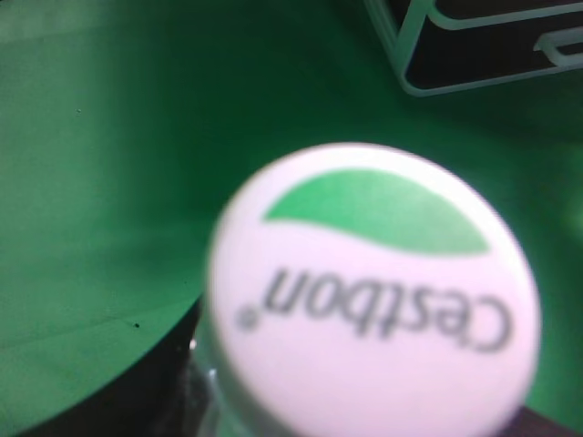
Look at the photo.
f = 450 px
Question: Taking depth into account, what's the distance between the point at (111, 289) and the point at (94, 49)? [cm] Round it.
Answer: 27cm

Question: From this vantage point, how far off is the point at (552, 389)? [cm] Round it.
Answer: 36cm

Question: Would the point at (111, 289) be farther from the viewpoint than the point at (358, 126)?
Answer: no

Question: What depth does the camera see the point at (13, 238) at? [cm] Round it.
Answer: 40cm

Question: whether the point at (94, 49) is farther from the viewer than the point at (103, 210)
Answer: yes

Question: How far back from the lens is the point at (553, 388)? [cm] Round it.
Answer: 36cm

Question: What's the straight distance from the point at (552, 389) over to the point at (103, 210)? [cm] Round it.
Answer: 41cm

